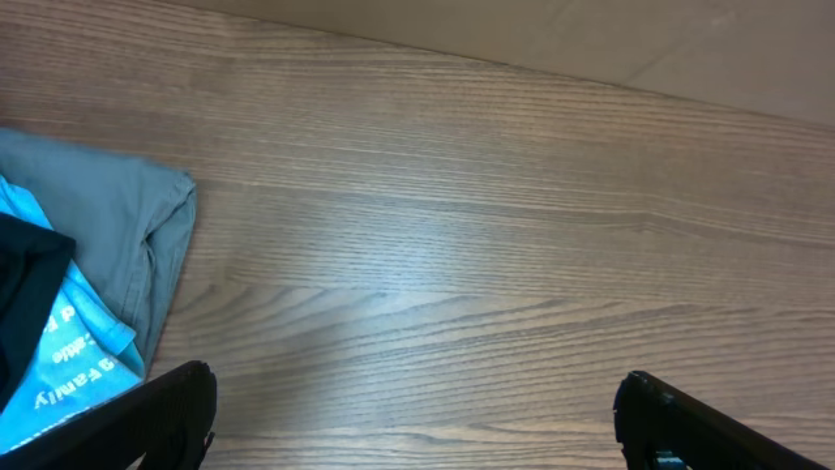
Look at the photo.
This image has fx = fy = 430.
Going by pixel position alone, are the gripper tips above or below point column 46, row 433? above
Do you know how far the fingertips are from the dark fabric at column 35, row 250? around 259 mm
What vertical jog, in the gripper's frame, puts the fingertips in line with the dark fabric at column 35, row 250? 39 mm down
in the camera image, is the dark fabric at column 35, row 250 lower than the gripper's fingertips no
